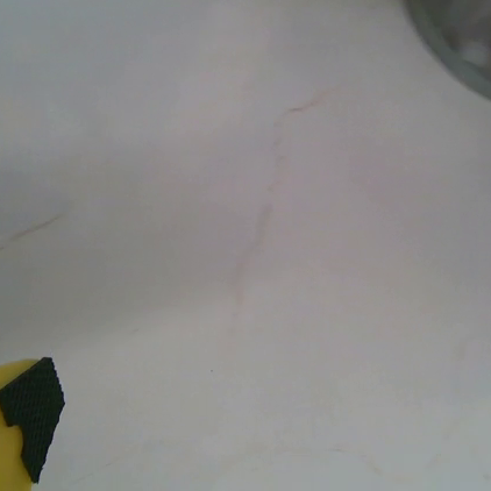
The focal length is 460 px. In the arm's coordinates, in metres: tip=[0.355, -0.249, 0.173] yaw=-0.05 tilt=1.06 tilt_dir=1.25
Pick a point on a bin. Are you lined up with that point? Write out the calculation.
Bin: pixel (460, 43)
Spot straight below the gripper: (143, 443)
Error right in the picture ~ 0.248 m
Error up in the picture ~ 0.353 m
Picture right, in the arm's axes = (cos(yaw), sin(yaw)) = (cos(-0.05), sin(-0.05)) = (0.999, -0.050)
Picture up, in the arm's axes = (-sin(yaw), cos(yaw)) = (0.050, 0.999)
Move = error right * picture right + error up * picture up = 0.248 * (0.999, -0.050) + 0.353 * (0.050, 0.999) = (0.265, 0.340) m
Goal = tip + move = (0.355, -0.249) + (0.265, 0.340) = (0.620, 0.091) m
Distance to move = sqrt(0.265**2 + 0.340**2) = 0.431 m
Lined up (within 0.02 m)? 0.431 >= 0.02, so no
